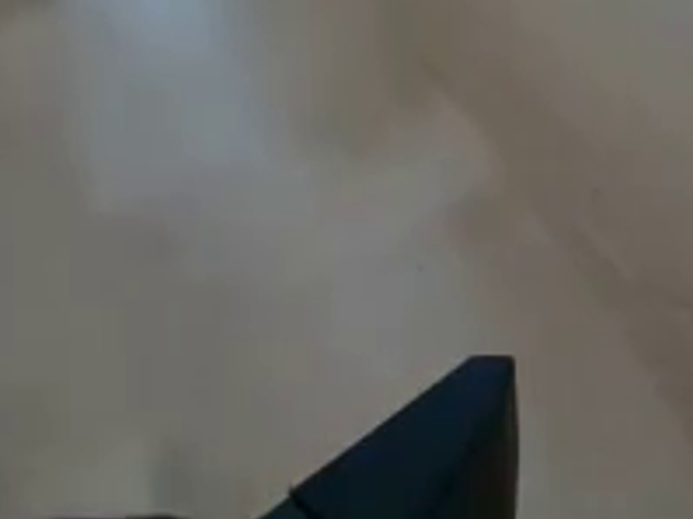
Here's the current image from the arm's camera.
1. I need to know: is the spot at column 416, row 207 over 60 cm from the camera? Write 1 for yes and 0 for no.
0
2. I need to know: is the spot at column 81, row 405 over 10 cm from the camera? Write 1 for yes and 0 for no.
1
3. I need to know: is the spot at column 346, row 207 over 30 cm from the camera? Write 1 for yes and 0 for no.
0
